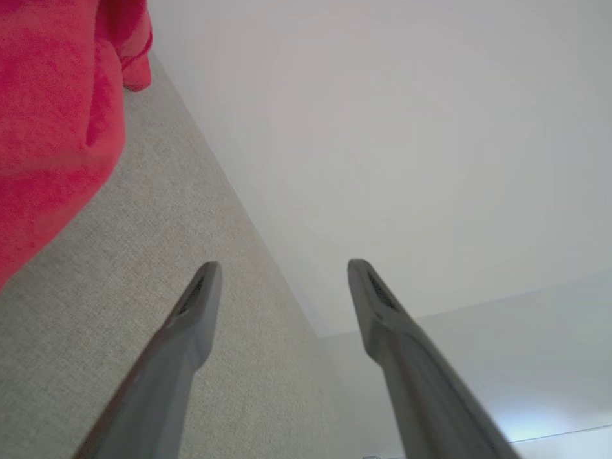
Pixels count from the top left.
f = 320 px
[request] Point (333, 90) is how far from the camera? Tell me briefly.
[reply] The depth is 18.7 in.
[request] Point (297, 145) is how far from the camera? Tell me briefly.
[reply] The depth is 20.6 in.
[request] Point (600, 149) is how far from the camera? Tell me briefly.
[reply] The depth is 20.9 in.
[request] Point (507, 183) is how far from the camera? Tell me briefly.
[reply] The depth is 22.8 in.
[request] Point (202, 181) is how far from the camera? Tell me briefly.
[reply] The depth is 13.2 in.
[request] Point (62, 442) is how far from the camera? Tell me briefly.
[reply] The depth is 5.6 in.
